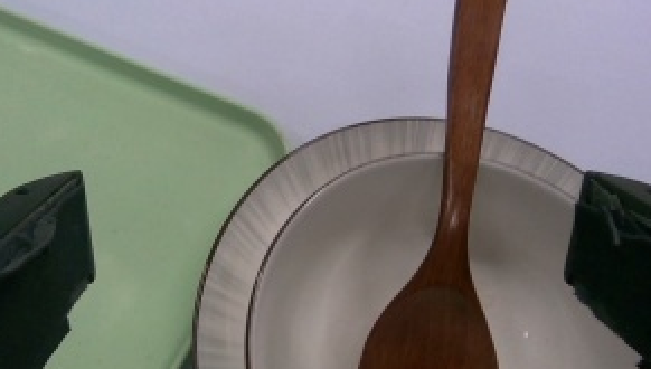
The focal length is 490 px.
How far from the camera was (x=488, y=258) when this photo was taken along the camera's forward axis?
0.170m

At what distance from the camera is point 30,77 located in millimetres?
254

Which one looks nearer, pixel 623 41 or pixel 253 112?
pixel 253 112

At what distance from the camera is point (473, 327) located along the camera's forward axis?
0.153 metres

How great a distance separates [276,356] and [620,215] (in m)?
0.096

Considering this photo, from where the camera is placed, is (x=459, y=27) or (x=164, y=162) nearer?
(x=459, y=27)

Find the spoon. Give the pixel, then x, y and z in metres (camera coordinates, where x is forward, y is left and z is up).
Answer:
(450,226), at (0.153, -0.038, -0.013)

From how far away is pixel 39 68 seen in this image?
259mm

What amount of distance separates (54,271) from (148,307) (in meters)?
0.131

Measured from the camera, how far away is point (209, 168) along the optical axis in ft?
0.763

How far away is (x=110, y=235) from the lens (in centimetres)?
21.1

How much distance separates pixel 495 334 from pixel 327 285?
0.059 m

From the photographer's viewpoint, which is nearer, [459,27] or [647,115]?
[459,27]

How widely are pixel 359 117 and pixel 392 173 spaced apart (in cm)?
10.9

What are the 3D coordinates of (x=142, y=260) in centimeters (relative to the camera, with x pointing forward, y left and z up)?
(20.6, 7.9, -3.3)

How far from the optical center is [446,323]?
0.499ft

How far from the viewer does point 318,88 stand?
0.886ft

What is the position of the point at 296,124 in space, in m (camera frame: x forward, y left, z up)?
(0.255, 0.016, 0.032)
